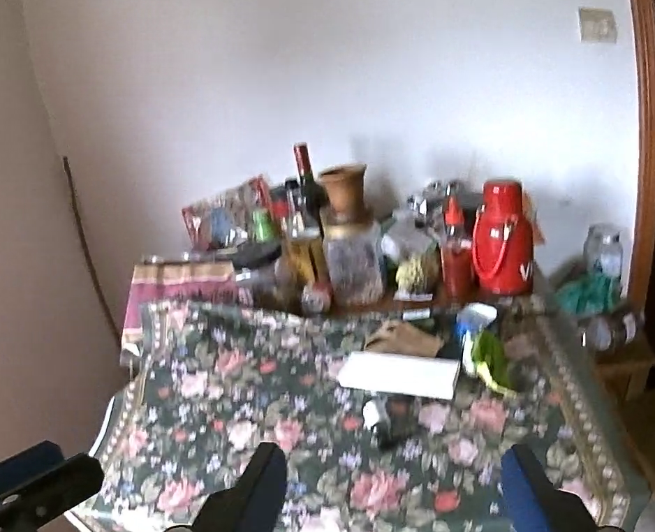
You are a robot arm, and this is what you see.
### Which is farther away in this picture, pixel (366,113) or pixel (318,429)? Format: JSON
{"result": "pixel (366,113)"}

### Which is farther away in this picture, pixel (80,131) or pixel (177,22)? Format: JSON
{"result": "pixel (80,131)"}

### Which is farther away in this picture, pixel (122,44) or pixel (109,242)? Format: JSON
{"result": "pixel (109,242)"}

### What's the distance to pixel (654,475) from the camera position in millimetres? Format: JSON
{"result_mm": 540}

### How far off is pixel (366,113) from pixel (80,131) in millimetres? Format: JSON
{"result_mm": 794}

